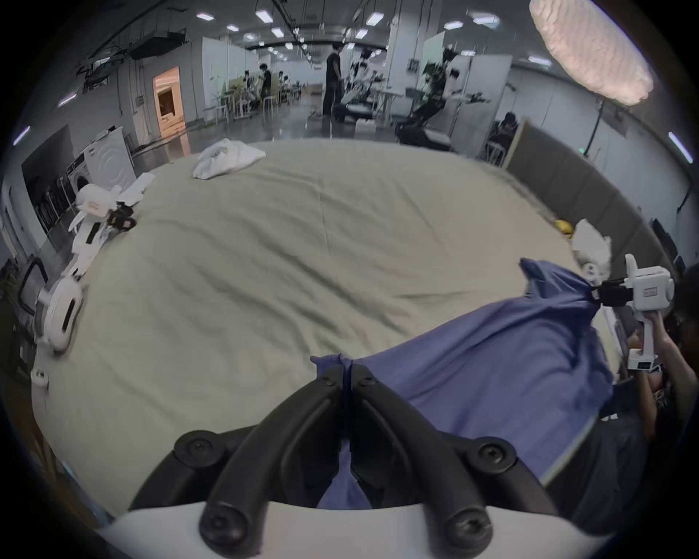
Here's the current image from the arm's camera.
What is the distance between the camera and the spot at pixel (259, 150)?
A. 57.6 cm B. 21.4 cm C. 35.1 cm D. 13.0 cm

A

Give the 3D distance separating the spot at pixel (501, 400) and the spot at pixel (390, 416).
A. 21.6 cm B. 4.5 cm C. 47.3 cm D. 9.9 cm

A

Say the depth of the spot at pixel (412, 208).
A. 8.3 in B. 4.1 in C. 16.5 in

C

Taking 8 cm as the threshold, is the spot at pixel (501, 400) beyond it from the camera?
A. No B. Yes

B

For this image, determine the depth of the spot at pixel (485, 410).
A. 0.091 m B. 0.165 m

B

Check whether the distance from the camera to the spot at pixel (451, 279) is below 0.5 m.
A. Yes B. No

A

